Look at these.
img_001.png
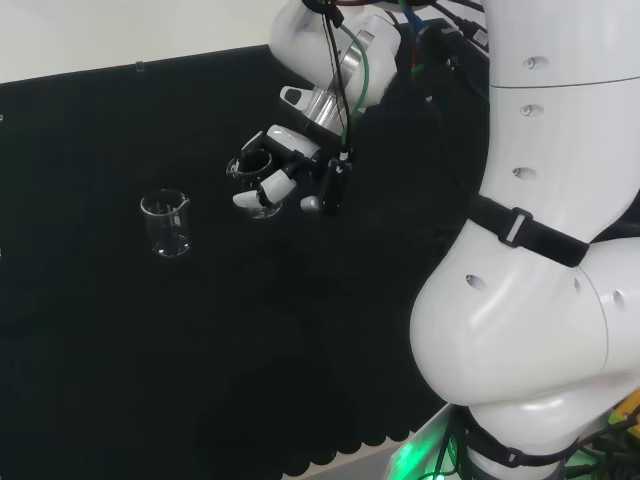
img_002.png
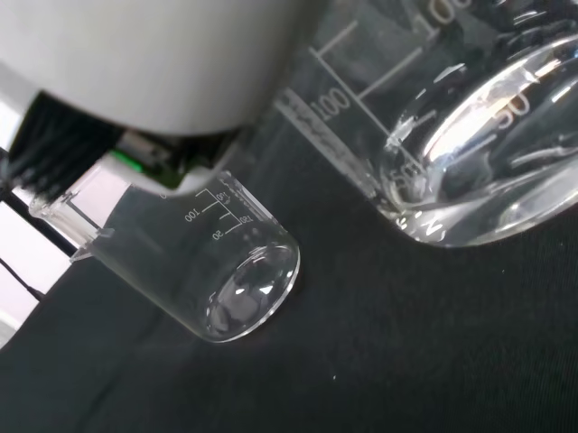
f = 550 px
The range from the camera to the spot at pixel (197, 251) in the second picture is 8.9 in.
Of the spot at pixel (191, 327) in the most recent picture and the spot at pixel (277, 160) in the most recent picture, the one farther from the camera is the spot at pixel (277, 160) in the most recent picture.
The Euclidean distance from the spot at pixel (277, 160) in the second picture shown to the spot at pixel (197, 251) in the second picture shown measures 5.4 in.
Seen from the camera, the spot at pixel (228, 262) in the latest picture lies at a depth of 9.2 in.
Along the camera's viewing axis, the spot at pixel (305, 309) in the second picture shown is 8.6 in out.
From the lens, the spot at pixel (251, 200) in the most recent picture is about 9.6 in away.
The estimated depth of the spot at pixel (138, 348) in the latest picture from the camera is 11.6 in.
